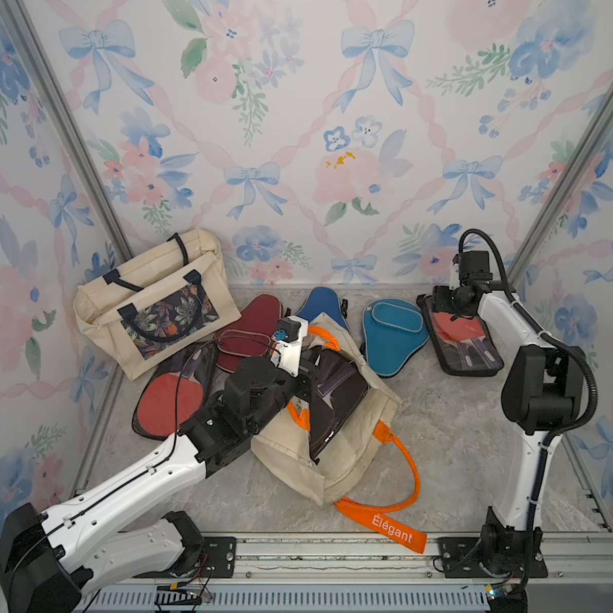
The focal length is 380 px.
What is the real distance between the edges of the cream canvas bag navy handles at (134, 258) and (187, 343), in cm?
26.1
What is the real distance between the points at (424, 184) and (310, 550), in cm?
91.3
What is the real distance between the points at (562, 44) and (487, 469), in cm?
90.4
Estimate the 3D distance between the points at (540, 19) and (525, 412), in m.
0.746
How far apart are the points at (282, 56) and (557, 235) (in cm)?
83.6
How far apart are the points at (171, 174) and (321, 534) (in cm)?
91.5
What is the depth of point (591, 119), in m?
0.862
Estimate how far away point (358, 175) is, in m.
0.978
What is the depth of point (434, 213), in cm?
106.4
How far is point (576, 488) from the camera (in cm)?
85.1
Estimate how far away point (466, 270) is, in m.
0.836
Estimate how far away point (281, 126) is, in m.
0.890
